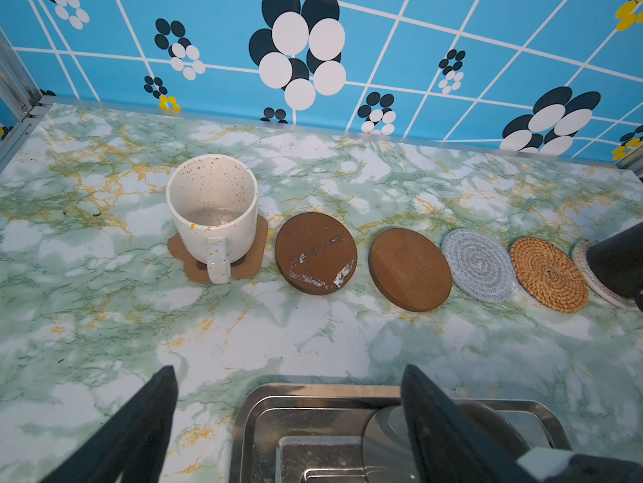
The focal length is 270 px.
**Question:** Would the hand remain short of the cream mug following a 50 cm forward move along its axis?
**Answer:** no

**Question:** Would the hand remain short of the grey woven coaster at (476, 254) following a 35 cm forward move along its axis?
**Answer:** no

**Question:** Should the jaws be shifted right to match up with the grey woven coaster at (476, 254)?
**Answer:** yes

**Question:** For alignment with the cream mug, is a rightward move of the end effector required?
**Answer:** no

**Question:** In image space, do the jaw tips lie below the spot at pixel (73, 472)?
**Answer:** no

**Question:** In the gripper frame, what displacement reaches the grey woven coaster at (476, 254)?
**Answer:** right 27.2 cm, down 12.2 cm, forward 26.3 cm

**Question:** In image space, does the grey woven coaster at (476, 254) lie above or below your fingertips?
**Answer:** above

